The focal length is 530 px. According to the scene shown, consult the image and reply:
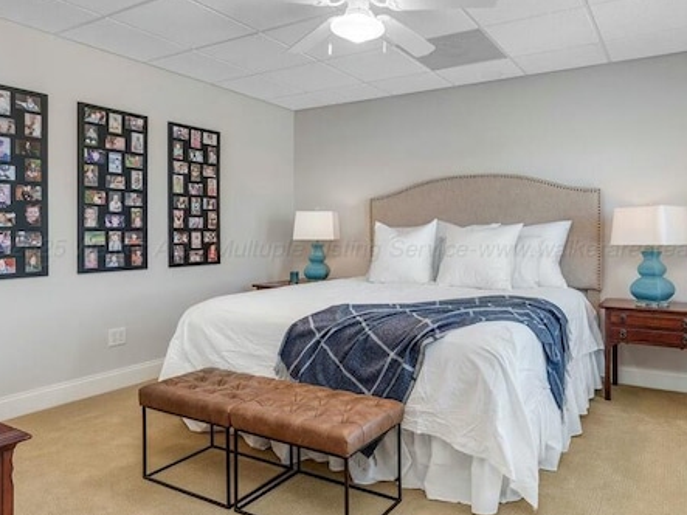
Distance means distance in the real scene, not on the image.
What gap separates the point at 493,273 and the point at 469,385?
5.43 feet

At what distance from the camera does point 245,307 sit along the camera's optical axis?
2.98 metres

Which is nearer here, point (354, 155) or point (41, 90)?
point (41, 90)

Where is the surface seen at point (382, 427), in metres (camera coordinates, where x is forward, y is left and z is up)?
(2.05, -0.15, -0.65)

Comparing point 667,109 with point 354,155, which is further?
point 354,155

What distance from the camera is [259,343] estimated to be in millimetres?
2808

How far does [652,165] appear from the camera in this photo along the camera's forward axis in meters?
3.68

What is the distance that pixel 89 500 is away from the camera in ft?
7.86

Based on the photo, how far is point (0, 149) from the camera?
3380 millimetres

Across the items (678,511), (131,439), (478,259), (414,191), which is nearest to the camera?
(678,511)

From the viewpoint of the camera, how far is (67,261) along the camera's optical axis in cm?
378

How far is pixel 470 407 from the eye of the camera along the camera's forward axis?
2123mm

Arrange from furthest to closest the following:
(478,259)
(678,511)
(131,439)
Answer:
(478,259) → (131,439) → (678,511)

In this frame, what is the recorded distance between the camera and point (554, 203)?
402 centimetres

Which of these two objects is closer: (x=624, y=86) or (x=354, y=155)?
(x=624, y=86)

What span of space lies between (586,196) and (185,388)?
3.10m

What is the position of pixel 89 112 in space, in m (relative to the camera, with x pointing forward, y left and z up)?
(3.82, 1.74, 1.00)

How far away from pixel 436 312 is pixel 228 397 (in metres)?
1.06

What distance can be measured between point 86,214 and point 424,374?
2.75 metres

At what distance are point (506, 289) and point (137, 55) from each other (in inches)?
123

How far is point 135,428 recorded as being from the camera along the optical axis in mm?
3232

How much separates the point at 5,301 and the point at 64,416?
0.80 meters

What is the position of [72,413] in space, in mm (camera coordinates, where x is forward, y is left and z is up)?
(3555, 1707, -987)
